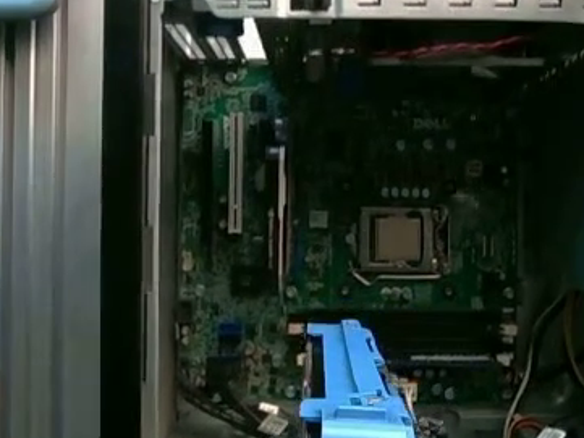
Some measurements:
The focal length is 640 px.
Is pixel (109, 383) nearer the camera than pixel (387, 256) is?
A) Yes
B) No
A)

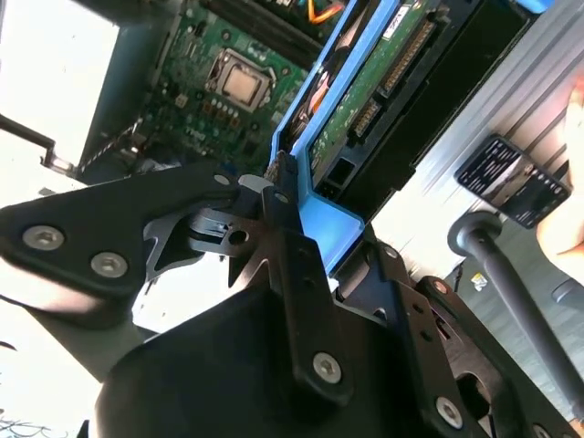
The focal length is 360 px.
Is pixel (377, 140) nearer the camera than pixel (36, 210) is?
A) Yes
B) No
B)

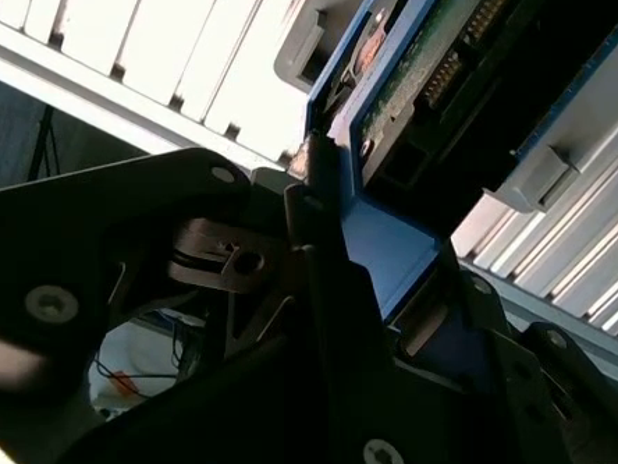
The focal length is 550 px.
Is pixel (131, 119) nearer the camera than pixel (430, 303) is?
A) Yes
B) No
B)

